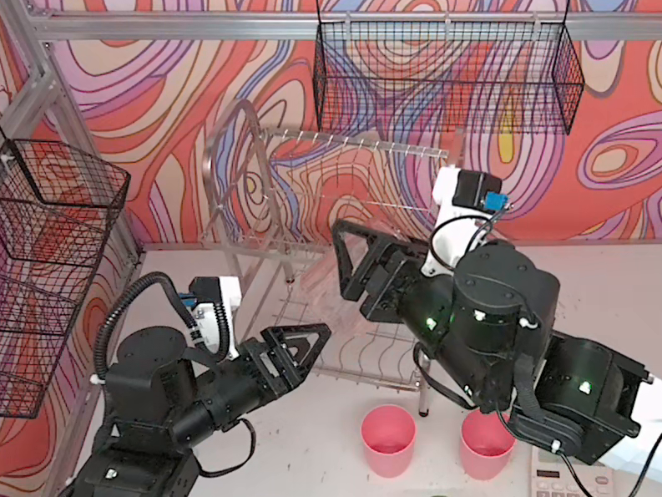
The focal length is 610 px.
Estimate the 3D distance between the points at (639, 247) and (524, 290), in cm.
96.9
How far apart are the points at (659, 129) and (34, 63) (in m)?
1.034
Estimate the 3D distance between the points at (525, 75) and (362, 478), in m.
0.714
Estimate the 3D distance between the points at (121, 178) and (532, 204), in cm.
74.8
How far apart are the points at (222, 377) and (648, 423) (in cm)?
38.5
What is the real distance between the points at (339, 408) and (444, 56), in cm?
59.1
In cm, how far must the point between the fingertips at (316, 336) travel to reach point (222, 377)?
12.7
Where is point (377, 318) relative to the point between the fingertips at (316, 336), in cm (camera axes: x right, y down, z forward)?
7.5, -2.4, -17.8
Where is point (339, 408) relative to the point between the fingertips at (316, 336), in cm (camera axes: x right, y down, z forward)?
-0.2, 12.9, 28.6
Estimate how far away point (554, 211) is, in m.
1.228
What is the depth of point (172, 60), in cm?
98.2
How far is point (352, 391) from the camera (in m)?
0.968
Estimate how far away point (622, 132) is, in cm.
108.8
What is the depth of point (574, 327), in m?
1.141
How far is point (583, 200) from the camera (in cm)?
121.5
